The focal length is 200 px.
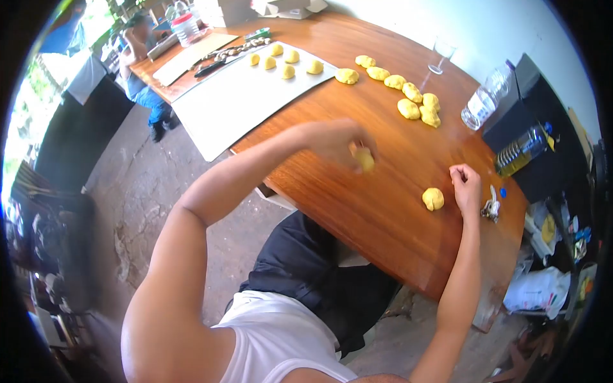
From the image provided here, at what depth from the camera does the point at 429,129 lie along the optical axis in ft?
1.42

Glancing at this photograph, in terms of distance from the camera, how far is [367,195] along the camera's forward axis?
377 mm

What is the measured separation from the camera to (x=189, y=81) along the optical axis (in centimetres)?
54.0

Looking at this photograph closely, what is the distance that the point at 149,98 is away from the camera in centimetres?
105.7

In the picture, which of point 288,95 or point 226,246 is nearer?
point 288,95

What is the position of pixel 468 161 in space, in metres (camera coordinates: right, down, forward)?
(0.439, -0.080, 0.396)

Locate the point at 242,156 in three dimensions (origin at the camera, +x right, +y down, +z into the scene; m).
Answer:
(-0.093, -0.051, 0.276)

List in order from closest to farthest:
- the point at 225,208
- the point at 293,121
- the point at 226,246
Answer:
1. the point at 225,208
2. the point at 293,121
3. the point at 226,246

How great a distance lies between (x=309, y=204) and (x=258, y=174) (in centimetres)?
12.7

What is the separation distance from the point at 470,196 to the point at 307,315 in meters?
0.43

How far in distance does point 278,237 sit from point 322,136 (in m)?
0.37

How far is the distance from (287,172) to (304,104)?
0.642 feet

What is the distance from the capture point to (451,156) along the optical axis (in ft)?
1.32

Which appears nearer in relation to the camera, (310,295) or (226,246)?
(310,295)

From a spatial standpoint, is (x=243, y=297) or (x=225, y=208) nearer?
(x=225, y=208)

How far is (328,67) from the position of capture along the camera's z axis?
507 millimetres

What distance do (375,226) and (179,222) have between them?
32.6 cm

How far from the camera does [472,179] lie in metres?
0.31

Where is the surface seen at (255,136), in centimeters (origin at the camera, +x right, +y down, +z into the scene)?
(-11.7, -12.6, 43.2)

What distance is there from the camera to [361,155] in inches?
13.31

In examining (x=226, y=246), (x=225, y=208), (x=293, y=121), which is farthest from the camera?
(x=226, y=246)

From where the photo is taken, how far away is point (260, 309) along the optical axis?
14.61 inches

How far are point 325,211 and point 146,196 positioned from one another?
1631 millimetres
